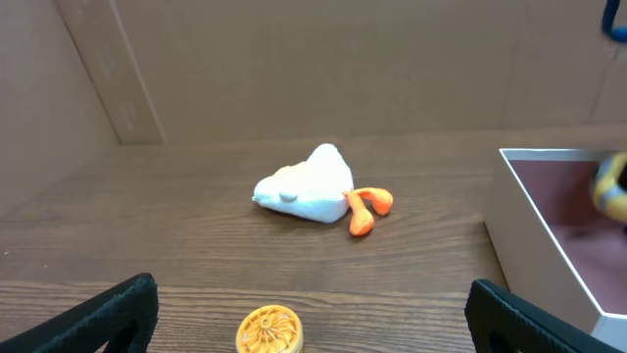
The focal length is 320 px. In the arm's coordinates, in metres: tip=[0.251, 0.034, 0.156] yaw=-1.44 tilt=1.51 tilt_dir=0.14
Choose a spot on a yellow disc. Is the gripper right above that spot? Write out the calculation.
Yellow disc: pixel (270, 327)
Spot straight below the gripper: below the image
Gap right in the image: about -0.047 m
Gap up in the image: about 0.090 m
Image right, in the arm's axes = (cos(yaw), sin(yaw)) = (cos(-1.44), sin(-1.44)) = (0.130, -0.991)
Image up, in the arm's axes = (-sin(yaw), cos(yaw)) = (0.991, 0.130)
Move = gap right * image right + gap up * image up = -0.047 * (0.130, -0.991) + 0.090 * (0.991, 0.130) = (0.083, 0.058) m
Goal = tip + move = (0.251, 0.034) + (0.083, 0.058) = (0.334, 0.092) m
Distance to move = sqrt(0.083^2 + 0.058^2) = 0.101 m
Lined up (within 0.02 m)? 0.101 >= 0.02, so no
